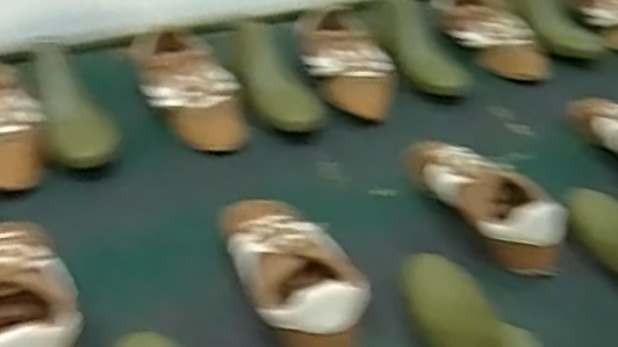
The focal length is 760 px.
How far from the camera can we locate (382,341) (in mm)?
684

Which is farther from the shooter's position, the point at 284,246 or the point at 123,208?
the point at 123,208

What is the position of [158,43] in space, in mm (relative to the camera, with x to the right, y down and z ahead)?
(-195, -169, 1005)

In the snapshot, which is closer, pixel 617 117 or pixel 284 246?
pixel 284 246

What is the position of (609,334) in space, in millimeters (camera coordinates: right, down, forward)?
(295, 158, 734)

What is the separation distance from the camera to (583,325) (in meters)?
0.745

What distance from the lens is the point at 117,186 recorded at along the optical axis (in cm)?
86.8

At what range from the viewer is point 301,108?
0.969 meters

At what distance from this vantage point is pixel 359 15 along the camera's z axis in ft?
3.611

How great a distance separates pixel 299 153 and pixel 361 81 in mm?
157

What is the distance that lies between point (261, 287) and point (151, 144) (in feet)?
0.986

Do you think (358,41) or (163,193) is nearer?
(163,193)

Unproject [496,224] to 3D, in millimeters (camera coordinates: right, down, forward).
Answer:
(189, 52, 761)

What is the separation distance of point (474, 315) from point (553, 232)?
170mm

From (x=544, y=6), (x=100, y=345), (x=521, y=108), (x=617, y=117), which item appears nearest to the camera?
(x=100, y=345)

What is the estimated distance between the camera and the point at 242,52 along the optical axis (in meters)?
1.023

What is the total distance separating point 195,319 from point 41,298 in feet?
0.440

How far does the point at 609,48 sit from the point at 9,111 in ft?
2.802

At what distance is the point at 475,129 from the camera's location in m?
0.980

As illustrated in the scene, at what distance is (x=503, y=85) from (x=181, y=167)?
1.537 feet

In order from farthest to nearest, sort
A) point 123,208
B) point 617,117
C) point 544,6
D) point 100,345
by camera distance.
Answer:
point 544,6
point 617,117
point 123,208
point 100,345

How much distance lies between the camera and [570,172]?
93.6 centimetres

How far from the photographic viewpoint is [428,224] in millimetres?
838
